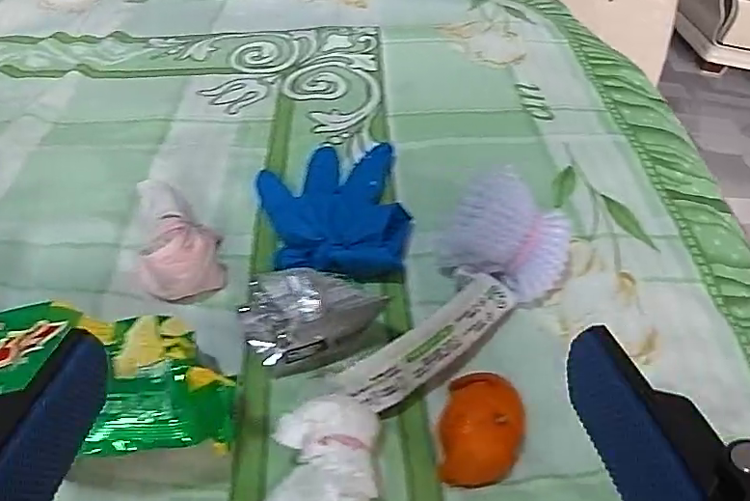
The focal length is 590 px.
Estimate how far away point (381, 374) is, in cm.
29.3
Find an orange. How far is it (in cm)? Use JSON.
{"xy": [483, 428], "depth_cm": 24.9}
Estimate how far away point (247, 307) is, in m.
0.350
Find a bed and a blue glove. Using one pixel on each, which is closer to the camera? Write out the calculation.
Bed: pixel (165, 80), depth ≈ 58.0 cm
Blue glove: pixel (334, 210), depth ≈ 39.2 cm
Comparison: 39.2 < 58.0
Closer: blue glove
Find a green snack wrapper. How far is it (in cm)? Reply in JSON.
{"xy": [146, 389], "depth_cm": 23.6}
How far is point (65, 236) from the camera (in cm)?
39.4
